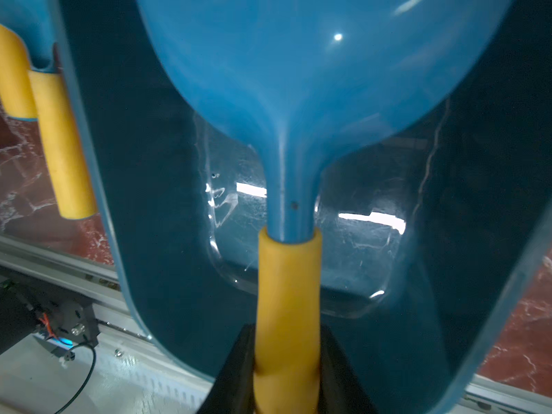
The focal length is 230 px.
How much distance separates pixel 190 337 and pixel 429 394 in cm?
13.3

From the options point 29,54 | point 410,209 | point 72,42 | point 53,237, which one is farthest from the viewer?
point 53,237

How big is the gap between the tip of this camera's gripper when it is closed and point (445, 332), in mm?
68

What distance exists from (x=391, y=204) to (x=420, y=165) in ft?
0.080

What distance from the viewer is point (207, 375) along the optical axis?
14.1cm

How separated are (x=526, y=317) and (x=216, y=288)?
0.661ft

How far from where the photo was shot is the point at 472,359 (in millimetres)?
82

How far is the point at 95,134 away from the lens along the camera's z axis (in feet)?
0.336

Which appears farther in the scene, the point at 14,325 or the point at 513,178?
the point at 14,325

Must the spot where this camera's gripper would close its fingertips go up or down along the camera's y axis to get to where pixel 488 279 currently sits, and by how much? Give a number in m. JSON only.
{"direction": "up", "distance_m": 0.026}

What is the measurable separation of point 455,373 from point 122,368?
0.363 metres

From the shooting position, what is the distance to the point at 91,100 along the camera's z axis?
9.8 cm

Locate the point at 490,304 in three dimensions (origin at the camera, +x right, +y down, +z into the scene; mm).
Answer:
(71, 30, 74)

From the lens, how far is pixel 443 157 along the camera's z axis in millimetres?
109

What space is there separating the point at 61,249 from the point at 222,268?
0.663 feet

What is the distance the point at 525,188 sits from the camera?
65 mm

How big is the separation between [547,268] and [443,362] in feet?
0.296

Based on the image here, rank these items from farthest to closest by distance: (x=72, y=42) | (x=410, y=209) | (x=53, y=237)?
(x=53, y=237) > (x=410, y=209) > (x=72, y=42)

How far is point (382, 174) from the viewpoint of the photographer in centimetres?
12.7

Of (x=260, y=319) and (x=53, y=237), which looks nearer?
(x=260, y=319)

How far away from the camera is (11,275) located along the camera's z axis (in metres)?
0.294

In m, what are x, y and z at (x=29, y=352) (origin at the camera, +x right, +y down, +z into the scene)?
(-0.379, 0.209, 0.376)

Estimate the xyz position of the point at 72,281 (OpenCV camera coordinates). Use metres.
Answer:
(-0.236, 0.080, 0.281)

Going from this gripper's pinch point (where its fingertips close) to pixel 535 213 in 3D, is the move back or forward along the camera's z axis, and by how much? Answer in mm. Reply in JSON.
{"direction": "back", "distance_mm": 34}

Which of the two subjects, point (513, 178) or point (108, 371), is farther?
point (108, 371)

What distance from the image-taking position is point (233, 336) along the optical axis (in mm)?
157

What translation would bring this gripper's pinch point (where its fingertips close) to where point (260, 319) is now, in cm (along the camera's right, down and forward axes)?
(-0.9, -1.8, -2.6)
